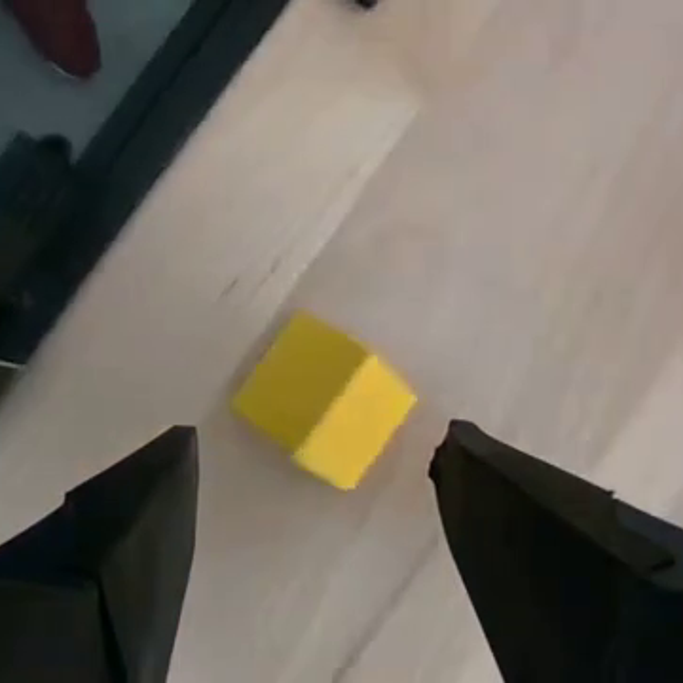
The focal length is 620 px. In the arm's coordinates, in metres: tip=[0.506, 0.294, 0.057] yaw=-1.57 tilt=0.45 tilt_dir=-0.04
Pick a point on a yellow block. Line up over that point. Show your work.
Yellow block: pixel (323, 401)
Going straight down, the gripper lands at: (299, 437)
Gap right in the picture ≈ 0.006 m
Gap up in the picture ≈ 0.008 m
Picture right, in the arm's axes = (cos(yaw), sin(yaw)) = (cos(-1.57), sin(-1.57)) = (0.001, -1.000)
Picture up, in the arm's axes = (-sin(yaw), cos(yaw)) = (1.000, 0.001)
Move = gap right * picture right + gap up * picture up = 0.006 * (0.001, -1.000) + 0.008 * (1.000, 0.001) = (0.008, -0.006) m
New position = tip + move = (0.506, 0.294) + (0.008, -0.006) = (0.514, 0.288) m
Distance to move = sqrt(0.008^2 + (-0.006)^2) = 0.010 m
Lined up already (within 0.02 m)? 0.010 < 0.02, so yes
